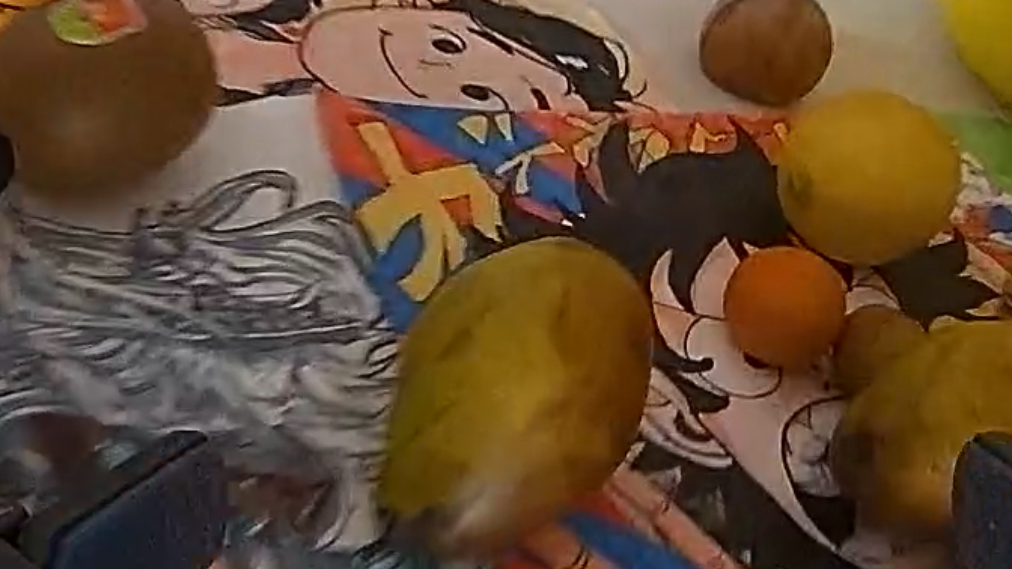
Query: In photo terms, if a rope tied to the lemon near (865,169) is pulled rightwards, does the lemon move toward the centre or away from the centre?
(a) toward the centre
(b) away from the centre
Result: b
Query: If someone pokes the right side of the kiwi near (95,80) from the camera's perspective, does it slide farther or closer with respect to the lemon?
(a) farther
(b) closer
Result: a
Query: Scanning the photo from top to bottom, do you reach the kiwi after the lemon?
(a) yes
(b) no
Result: b
